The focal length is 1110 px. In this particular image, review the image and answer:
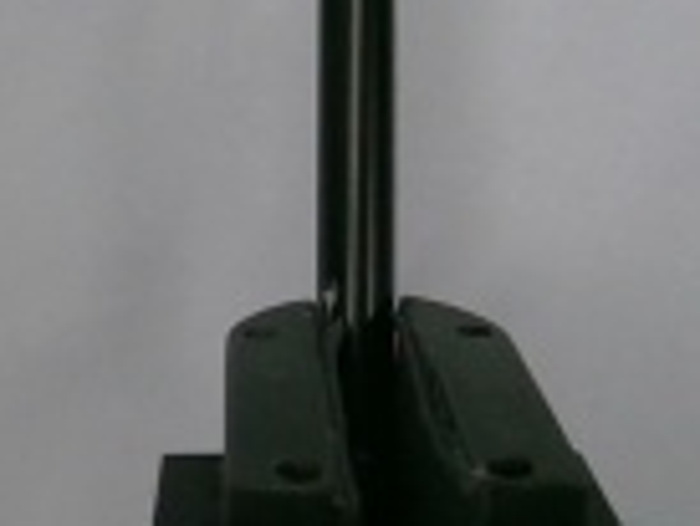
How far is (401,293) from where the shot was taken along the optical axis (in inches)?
5.36

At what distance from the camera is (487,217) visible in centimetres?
13.8

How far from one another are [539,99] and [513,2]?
0.042 feet

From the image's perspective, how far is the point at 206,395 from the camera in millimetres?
133

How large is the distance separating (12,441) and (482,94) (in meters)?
0.07

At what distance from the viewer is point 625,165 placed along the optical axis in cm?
14.0

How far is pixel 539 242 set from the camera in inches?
5.44

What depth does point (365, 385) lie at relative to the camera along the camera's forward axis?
92mm

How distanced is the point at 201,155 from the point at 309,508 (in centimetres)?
7.8

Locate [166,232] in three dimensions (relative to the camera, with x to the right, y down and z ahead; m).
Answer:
(-0.023, -0.004, 0.136)

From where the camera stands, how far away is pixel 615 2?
14.4cm

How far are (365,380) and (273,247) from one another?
0.154 feet

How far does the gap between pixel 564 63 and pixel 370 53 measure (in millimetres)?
53

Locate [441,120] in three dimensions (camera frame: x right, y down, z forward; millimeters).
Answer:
(11, -18, 140)

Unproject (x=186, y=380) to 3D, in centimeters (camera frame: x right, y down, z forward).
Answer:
(-2.0, 1.4, 13.3)

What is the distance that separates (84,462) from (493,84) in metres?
0.07

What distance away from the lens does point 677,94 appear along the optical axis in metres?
0.14

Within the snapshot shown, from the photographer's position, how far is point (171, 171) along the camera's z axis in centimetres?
13.7
